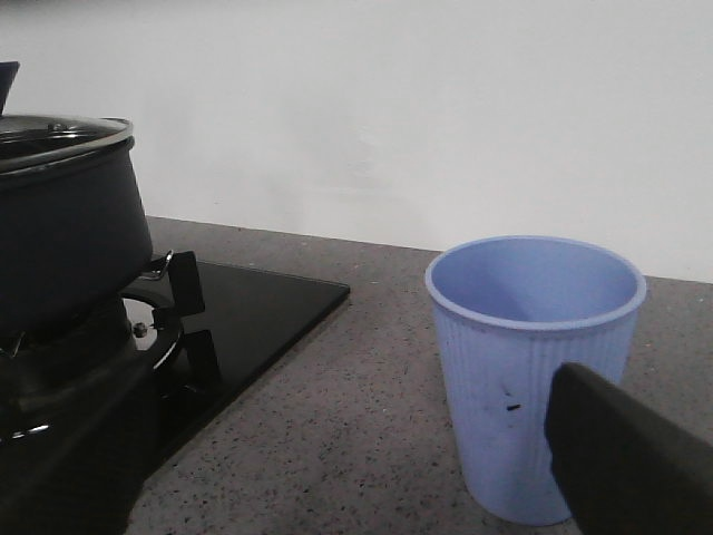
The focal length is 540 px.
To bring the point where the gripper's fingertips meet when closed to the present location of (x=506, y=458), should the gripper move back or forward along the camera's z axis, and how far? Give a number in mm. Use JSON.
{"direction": "forward", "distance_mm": 100}

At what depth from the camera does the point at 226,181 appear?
59.5 cm

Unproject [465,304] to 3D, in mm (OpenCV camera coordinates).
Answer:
(48, 22, 248)

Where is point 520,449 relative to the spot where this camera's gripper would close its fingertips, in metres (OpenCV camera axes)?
(0.061, 0.043, 0.095)

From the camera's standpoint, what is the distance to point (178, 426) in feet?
1.010

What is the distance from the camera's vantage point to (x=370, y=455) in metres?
0.283

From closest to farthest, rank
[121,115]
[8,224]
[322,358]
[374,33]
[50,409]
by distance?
[8,224]
[50,409]
[322,358]
[374,33]
[121,115]

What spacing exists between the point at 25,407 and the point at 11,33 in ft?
1.679

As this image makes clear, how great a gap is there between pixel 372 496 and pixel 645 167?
31.4 centimetres

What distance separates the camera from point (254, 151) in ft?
1.854

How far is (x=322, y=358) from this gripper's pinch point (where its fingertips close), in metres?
0.258

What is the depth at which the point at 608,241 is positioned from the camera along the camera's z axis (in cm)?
44.5

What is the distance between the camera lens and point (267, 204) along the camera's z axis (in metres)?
0.585

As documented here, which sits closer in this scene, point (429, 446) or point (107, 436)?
point (107, 436)

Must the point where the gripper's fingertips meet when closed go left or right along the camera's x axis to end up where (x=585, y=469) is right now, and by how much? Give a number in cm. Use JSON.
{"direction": "right", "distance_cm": 4.2}

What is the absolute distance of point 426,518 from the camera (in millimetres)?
244

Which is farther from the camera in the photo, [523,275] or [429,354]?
[429,354]

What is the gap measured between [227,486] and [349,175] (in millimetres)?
326

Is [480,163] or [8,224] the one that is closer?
[8,224]

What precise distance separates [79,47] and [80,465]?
0.635 metres

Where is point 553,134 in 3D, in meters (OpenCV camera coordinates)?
(0.153, -0.096, 0.436)

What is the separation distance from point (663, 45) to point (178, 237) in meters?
0.488

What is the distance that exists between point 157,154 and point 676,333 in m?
0.532

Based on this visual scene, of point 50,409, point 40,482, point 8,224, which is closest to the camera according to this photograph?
point 40,482

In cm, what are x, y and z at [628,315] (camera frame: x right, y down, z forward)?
(9.1, 2.0, 18.7)

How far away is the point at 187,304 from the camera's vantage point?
40.0 centimetres

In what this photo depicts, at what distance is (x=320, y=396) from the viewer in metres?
0.333
